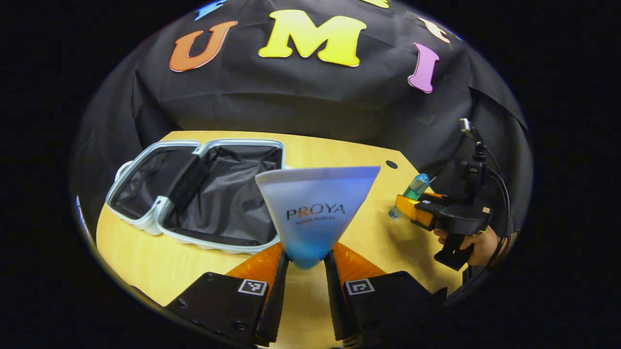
Give me the depth of the tube at (315,208). (Unit: metres)

0.071 meters.

Depth estimate for the surface at (398,257), please. (Unit: metres)

0.256 meters.

What is the true 3D distance from the surface at (398,257) to the tube at (315,208), in metres?

0.321 meters.

Depth of the surface at (224,93) from the viewer, in metres?

0.421 meters.

which is deeper the surface at (413,133) or the surface at (192,165)

The surface at (413,133).

